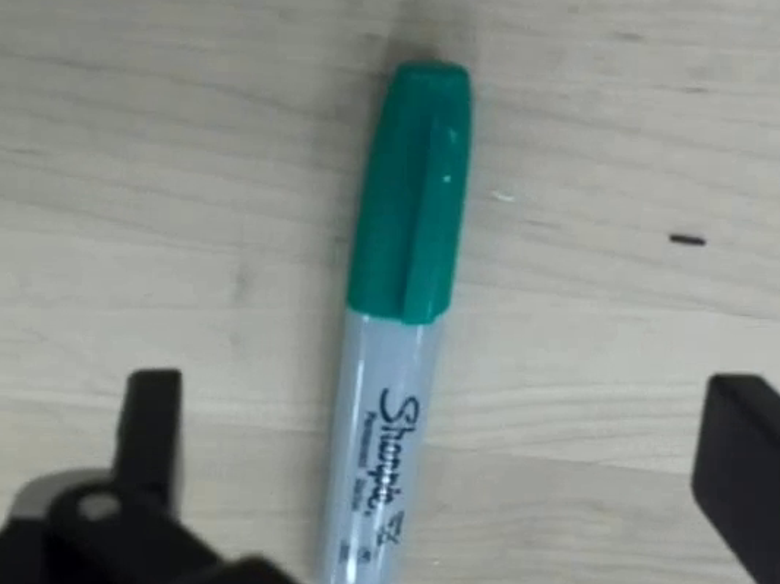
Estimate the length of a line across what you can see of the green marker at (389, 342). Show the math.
Actual size ~ 2.0 cm
Edges: (344, 335), (436, 350)
Size in pixels = sqrt((436 - 344)**2 + (350 - 335)**2) = 93 px
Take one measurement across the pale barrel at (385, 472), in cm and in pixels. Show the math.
Actual size ~ 2.1 cm
Edges: (331, 464), (419, 477)
Size in pixels = sqrt((419 - 331)**2 + (477 - 464)**2) = 89 px
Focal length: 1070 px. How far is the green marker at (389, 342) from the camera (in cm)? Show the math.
Depth = focal length * actual size / size in pixels = 1070 * 2.0 / 93 = 23.0 cm
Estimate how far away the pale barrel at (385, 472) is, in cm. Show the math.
Depth = focal length * actual size / size in pixels = 1070 * 2.1 / 89 = 25.2 cm
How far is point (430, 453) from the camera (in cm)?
25.6
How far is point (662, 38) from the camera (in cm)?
21.5
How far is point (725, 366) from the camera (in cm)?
24.7
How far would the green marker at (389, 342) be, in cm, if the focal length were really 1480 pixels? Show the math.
Depth = focal length * actual size / size in pixels = 1480 * 2.0 / 93 = 31.8 cm
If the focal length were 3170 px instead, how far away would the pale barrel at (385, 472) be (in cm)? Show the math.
Depth = focal length * actual size / size in pixels = 3170 * 2.1 / 89 = 74.8 cm
